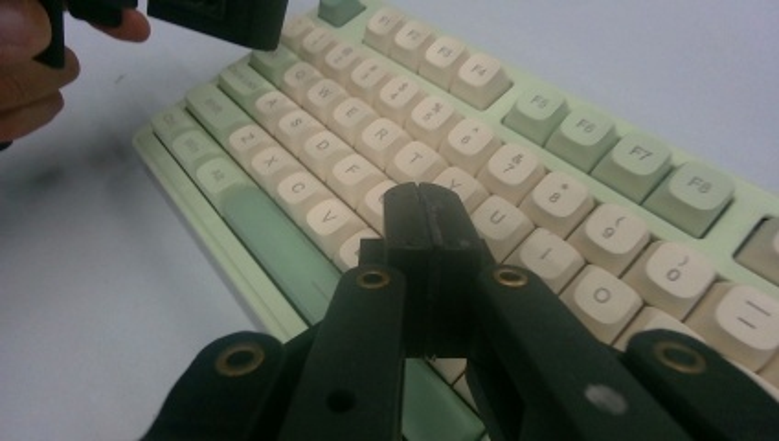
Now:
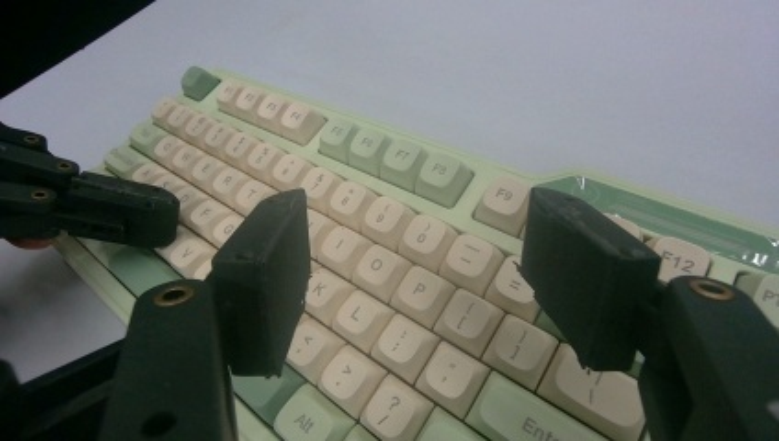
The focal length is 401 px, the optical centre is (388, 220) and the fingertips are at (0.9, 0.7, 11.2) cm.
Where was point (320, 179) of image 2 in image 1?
[518, 160]
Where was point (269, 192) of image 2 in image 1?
[440, 162]
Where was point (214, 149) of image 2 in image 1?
[361, 90]
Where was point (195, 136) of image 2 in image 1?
[338, 70]
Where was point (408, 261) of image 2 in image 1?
[644, 300]
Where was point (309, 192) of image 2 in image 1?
[501, 174]
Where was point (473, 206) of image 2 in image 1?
[735, 243]
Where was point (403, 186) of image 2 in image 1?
[625, 193]
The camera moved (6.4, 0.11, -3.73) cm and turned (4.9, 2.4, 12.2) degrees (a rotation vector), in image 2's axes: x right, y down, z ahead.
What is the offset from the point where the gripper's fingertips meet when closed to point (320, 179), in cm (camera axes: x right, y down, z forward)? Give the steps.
In image 1: (518, 160)
Lens distortion: small
Corrected for the turn = (518, 160) rotated by (-4.9, -2.4, -12.2) degrees = (487, 171)
Shift in x = 487 - 320 = 167 px
Pixels from centre = 487 - 388 = 99 px
Depth = (focal length * move right - pixels from centre * move ahead) / shift = (401 * 6.4 - 99 * (-3.73)) / 167 = (2566.4 - (-369.27)) / 167 = 2935.67 / 167 = 17.6 cm
Right of the camera = (x - centre x) * depth / focal length = (320 - 388) * 17.6 / 401 = -3.0 cm
Down from the camera = (y - centre y) * depth / focal length = (179 - 220) * 17.6 / 401 = -1.8 cm
From the fingertips = (right, down, depth) - fingertips = (-3.0, -1.8, 17.6) - (0.9, 0.7, 11.2) = (-3.9, -2.5, 6.4) cm
Would the fingertips close on that exact spot? no
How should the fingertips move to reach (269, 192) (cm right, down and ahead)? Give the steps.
In image 1: (440, 162)
Lens distortion: small
Corrected for the turn = (440, 162) rotated by (-4.9, -2.4, -12.2) degrees = (413, 189)
Shift in x = 413 - 269 = 144 px
Pixels from centre = 413 - 388 = 25 px
Depth = (focal length * move right - pixels from centre * move ahead) / shift = (401 * 6.4 - 25 * (-3.73)) / 144 = (2566.4 - (-93.25)) / 144 = 2659.65 / 144 = 18.5 cm
Right of the camera = (x - centre x) * depth / focal length = (269 - 388) * 18.5 / 401 = -5.5 cm
Down from the camera = (y - centre y) * depth / focal length = (192 - 220) * 18.5 / 401 = -1.3 cm
From the fingertips = (right, down, depth) - fingertips = (-5.5, -1.3, 18.5) - (0.9, 0.7, 11.2) = (-6.4, -2.0, 7.3) cm
Would the fingertips close on that exact spot? no
